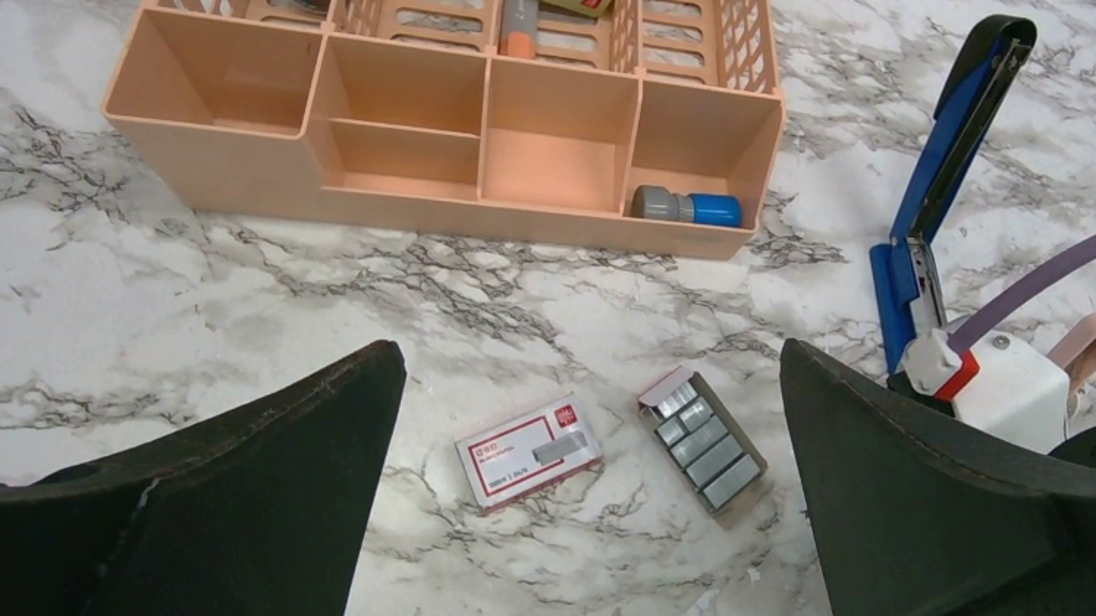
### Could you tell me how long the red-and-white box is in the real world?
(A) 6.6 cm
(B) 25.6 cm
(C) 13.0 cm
(A) 6.6 cm

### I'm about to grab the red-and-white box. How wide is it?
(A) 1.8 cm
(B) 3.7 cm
(B) 3.7 cm

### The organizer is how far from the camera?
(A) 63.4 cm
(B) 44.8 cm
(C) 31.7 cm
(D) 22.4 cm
(C) 31.7 cm

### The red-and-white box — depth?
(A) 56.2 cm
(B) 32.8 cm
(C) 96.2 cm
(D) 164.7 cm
(B) 32.8 cm

